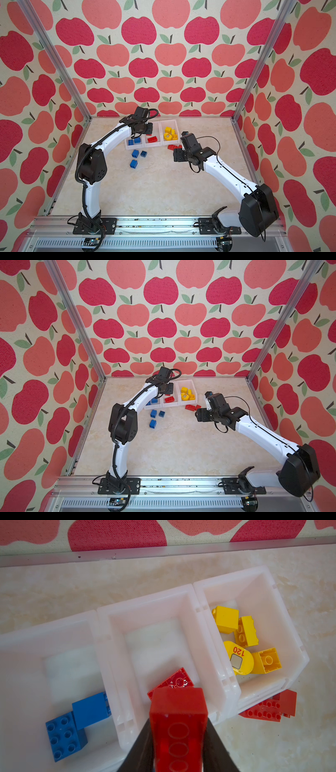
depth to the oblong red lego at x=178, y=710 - 74 millimeters.
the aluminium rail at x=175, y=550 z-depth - 291 millimeters.
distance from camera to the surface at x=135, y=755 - 65 millimeters.
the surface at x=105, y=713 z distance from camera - 188 millimeters.
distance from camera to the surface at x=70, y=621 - 159 millimeters.
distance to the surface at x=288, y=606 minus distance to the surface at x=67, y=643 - 64 millimeters.
